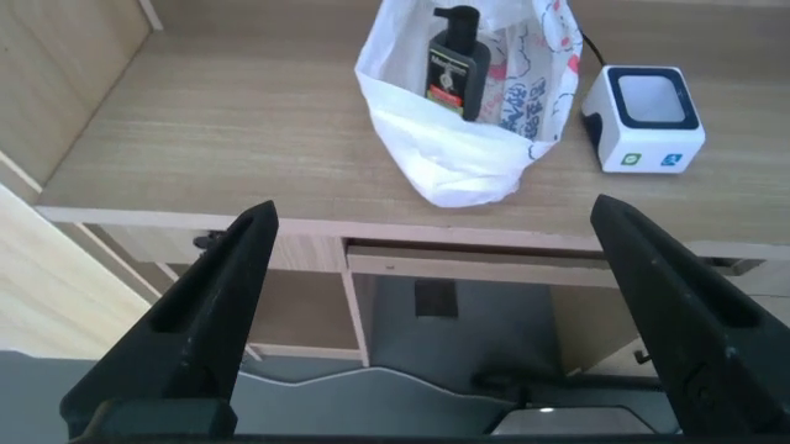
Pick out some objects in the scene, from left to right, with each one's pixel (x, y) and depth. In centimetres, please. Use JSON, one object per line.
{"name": "black pump bottle", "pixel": [458, 63], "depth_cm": 41.9}
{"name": "white plastic bag", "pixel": [535, 46], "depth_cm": 52.1}

